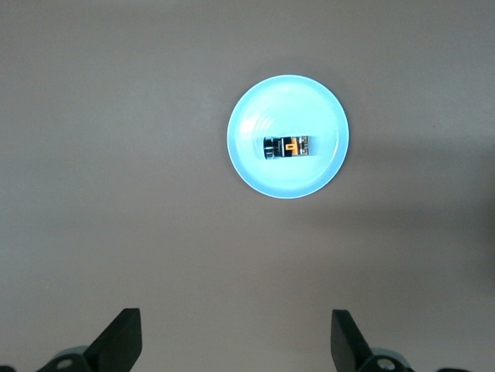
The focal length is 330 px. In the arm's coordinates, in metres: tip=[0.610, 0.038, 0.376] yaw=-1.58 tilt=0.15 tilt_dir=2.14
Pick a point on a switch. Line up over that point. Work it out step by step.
Switch: at (289, 148)
Where the gripper would land: (279, 202)
Gap right in the picture ≈ 0.017 m
Gap up in the picture ≈ 0.087 m
Picture right, in the arm's axes = (cos(yaw), sin(yaw)) = (cos(-1.58), sin(-1.58)) = (-0.009, -1.000)
Picture up, in the arm's axes = (-sin(yaw), cos(yaw)) = (1.000, -0.009)
Move = gap right * picture right + gap up * picture up = 0.017 * (-0.009, -1.000) + 0.087 * (1.000, -0.009) = (0.087, -0.018) m
Goal = tip + move = (0.610, 0.038) + (0.087, -0.018) = (0.697, 0.020) m
Length of the move = sqrt(0.087^2 + (-0.018)^2) = 0.089 m
Lined up already (within 0.02 m)? 0.089 >= 0.02, so no
